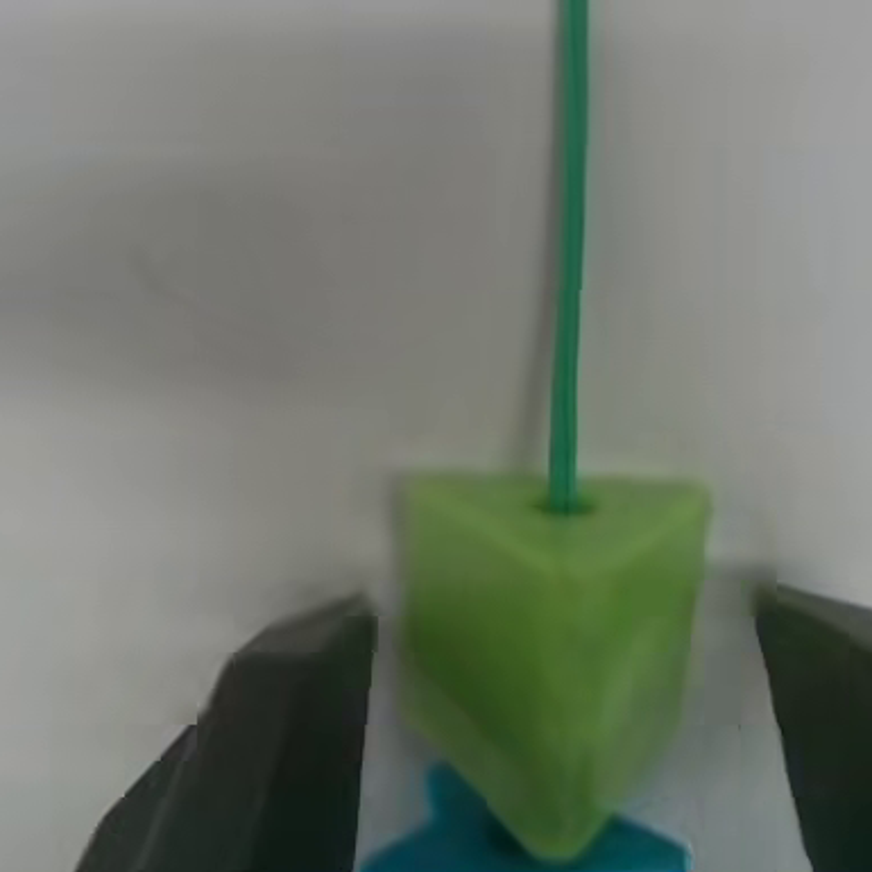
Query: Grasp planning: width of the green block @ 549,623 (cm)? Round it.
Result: Approximately 3 cm.
